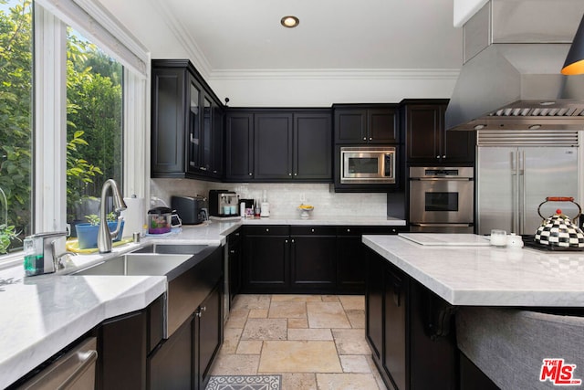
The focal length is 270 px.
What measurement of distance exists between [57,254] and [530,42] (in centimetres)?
270

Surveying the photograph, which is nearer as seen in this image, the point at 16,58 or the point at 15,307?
the point at 15,307

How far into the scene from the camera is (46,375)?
59 centimetres

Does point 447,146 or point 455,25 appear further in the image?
point 447,146

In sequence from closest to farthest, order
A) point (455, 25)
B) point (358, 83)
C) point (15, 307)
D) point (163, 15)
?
1. point (15, 307)
2. point (455, 25)
3. point (163, 15)
4. point (358, 83)

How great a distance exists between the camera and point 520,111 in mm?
1694

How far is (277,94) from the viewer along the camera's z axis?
155 inches

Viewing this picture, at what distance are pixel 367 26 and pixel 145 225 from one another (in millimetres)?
2890

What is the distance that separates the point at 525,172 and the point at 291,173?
9.11ft

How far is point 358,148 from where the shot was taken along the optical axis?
11.6 feet

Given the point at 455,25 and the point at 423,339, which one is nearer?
the point at 423,339

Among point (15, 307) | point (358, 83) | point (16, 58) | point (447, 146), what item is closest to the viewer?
point (15, 307)

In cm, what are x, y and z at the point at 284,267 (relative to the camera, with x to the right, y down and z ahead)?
(-10, 91, 341)

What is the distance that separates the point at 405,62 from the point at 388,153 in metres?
1.31

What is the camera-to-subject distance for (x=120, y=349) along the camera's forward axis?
86cm

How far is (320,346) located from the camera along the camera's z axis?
7.41ft

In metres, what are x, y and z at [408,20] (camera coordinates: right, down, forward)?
(1.18, -1.77, 2.75)

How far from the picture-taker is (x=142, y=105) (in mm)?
2295

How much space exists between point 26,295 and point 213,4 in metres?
2.67

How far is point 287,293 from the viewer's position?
3418 mm

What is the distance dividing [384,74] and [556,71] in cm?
270

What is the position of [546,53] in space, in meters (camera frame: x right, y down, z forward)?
(1.40, -0.78, 1.49)

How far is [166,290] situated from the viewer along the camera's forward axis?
1091mm
